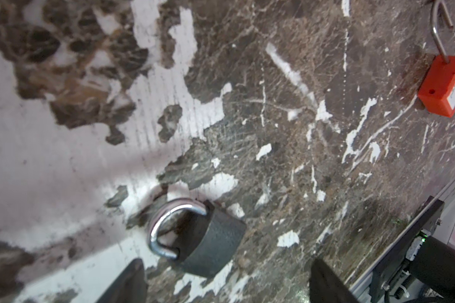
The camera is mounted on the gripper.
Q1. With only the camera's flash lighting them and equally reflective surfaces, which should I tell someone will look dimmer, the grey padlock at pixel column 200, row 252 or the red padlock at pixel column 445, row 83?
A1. the red padlock

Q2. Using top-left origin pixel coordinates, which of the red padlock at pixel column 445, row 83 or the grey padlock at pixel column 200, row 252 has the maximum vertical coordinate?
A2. the grey padlock

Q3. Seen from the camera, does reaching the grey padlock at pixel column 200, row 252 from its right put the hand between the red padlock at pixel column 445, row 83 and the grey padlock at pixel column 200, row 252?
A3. yes

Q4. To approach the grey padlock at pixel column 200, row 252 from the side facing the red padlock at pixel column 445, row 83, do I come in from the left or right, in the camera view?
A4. right

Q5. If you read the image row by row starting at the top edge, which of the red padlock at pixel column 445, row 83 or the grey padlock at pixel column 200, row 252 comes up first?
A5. the red padlock

